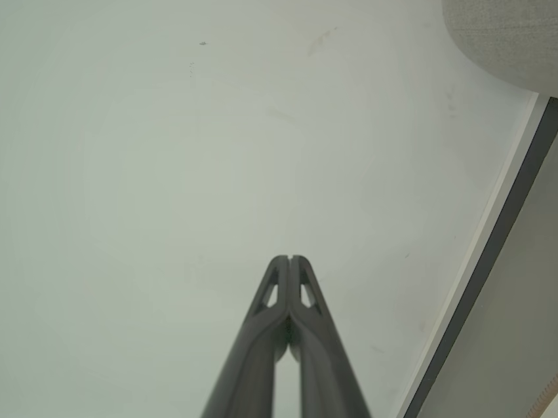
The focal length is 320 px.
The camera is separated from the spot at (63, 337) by 69 cm.
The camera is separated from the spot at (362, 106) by 52 cm.
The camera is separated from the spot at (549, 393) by 33 cm.
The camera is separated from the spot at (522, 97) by 52 cm.
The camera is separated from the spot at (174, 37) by 47 cm.
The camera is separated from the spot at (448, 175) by 57 cm.
